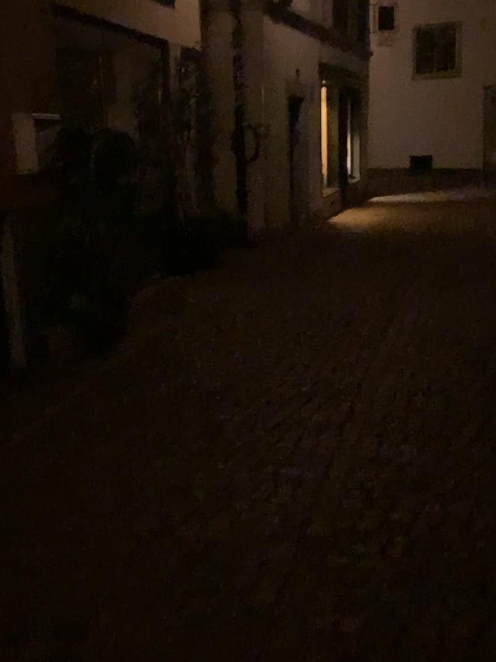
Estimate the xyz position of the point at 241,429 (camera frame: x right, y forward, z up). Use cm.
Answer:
(-3, 455, -49)

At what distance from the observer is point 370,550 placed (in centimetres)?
323

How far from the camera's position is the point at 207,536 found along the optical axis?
11.0 feet

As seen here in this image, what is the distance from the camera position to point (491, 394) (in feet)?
16.4

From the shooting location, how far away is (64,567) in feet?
10.2

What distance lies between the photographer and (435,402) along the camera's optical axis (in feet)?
16.0

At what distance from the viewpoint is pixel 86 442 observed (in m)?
4.38

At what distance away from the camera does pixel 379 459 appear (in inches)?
162

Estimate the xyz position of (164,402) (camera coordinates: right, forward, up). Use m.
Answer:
(-0.46, 4.97, -0.39)

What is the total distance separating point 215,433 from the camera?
4.49 meters

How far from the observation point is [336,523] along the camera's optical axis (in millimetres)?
3452
